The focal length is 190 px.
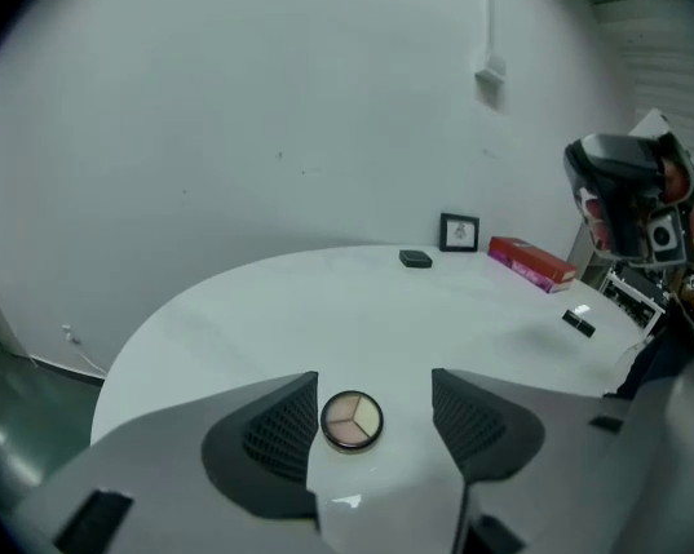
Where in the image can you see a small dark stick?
(579, 323)

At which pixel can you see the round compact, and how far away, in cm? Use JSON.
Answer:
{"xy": [350, 419], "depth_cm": 13.9}

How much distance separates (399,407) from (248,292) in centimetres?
27.6

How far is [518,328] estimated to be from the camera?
0.241 m

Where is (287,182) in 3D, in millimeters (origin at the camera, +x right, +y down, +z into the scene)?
(-142, -219, 428)

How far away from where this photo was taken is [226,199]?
1.375ft

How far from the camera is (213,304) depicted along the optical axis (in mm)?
276

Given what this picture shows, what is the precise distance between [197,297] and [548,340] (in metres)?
0.581

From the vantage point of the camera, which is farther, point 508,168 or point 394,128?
point 508,168

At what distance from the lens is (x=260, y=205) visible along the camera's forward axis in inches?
17.37

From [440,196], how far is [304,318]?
1.607ft

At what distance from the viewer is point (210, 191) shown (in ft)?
1.319

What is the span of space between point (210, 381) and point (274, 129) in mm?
474

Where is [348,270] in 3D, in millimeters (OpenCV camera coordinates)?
(2, -13, 394)

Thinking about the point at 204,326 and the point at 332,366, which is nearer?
the point at 332,366

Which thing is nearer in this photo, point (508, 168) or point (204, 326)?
point (204, 326)

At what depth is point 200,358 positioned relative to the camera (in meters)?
0.190

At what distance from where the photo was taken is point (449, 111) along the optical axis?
0.382 m

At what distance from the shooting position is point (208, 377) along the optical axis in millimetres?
170
